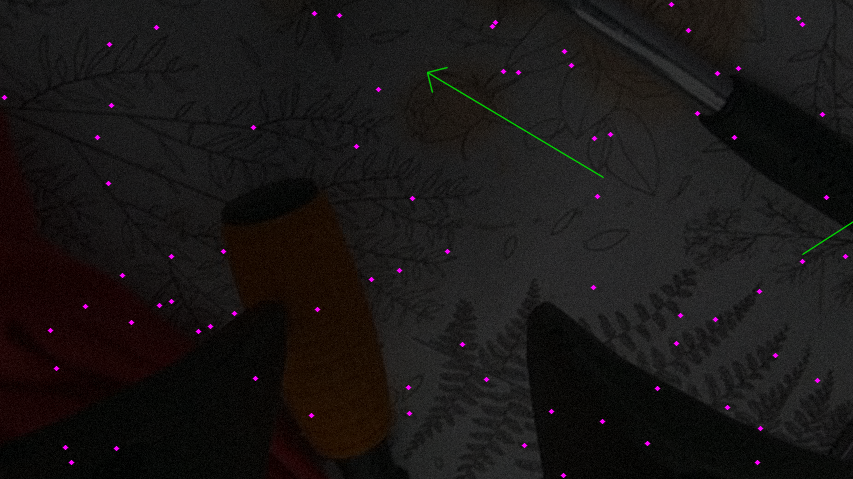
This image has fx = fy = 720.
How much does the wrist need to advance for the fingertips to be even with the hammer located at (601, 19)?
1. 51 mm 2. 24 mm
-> 1.
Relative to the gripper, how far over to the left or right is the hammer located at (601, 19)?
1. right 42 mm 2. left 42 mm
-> 1.
